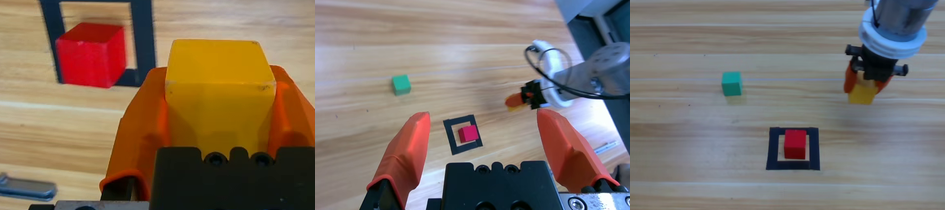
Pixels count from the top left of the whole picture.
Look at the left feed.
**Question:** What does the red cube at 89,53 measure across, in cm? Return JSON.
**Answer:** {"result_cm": 5.5}

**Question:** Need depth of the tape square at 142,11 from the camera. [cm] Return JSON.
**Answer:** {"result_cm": 26.6}

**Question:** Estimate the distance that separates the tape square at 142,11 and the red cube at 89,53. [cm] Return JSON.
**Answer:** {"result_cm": 5.5}

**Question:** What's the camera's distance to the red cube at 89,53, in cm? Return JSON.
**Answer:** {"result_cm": 24.4}

